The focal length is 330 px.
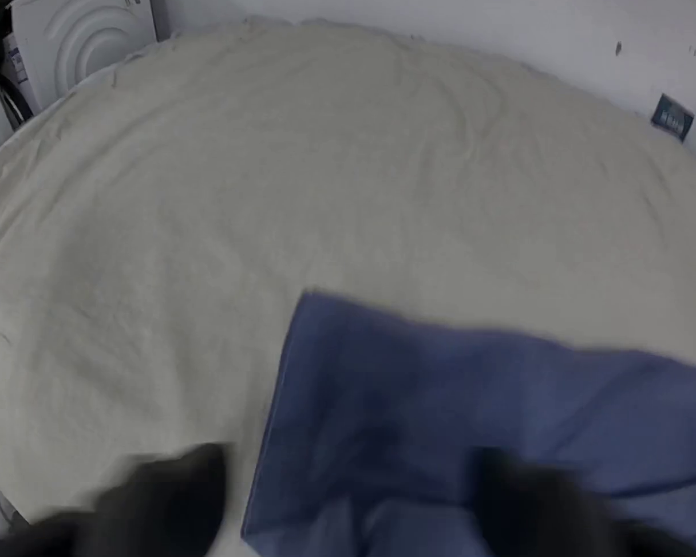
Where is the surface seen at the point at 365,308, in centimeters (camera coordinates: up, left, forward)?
(-1.6, -1.0, 17.8)

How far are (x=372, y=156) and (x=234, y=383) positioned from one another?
8.72 inches

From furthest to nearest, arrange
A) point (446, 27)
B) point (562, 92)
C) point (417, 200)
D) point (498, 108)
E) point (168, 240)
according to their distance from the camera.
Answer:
point (446, 27), point (562, 92), point (498, 108), point (417, 200), point (168, 240)

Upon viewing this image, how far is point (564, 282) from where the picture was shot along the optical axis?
8.25 inches

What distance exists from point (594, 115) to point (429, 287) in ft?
2.113

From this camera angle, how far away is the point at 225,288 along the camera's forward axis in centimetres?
19.3

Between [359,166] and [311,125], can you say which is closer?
[359,166]

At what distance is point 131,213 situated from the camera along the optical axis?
23.3 cm

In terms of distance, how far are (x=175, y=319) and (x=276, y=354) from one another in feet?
0.222

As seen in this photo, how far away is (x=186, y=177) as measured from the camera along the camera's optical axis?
26.0 cm

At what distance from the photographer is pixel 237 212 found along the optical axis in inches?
9.19

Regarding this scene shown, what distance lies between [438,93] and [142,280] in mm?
419

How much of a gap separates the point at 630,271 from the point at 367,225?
0.246 meters

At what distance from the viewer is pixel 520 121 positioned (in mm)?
369

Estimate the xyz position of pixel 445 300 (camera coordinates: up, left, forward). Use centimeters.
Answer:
(-1.3, -6.0, 19.5)

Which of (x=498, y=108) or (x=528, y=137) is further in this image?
(x=498, y=108)

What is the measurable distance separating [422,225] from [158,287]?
18.8 centimetres

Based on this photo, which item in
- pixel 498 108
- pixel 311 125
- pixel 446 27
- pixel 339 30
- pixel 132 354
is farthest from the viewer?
pixel 446 27

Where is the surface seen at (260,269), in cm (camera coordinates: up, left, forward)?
(0.6, 5.6, 20.3)

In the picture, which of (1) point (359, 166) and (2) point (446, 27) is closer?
(1) point (359, 166)

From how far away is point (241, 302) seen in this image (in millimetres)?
188

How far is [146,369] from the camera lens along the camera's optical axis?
157 millimetres

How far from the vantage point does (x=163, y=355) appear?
16.4cm
